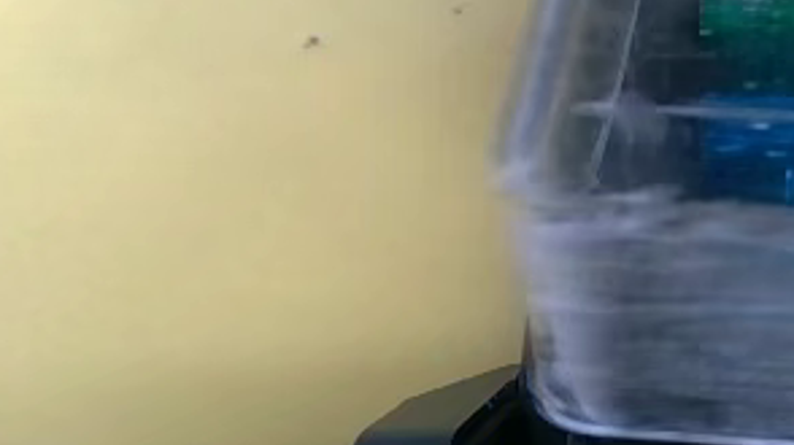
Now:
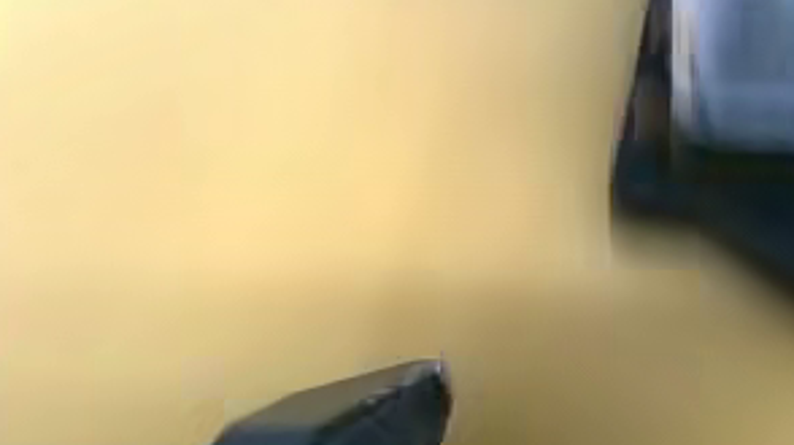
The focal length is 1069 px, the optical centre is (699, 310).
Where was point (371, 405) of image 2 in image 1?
on the gripper
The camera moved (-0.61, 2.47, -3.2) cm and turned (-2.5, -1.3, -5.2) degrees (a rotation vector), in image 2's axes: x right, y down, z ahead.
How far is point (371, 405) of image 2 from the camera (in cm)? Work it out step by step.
Same point in image 1: it moves with the camera, so can't triangulate
Depth by eye ≈ 8.1 cm
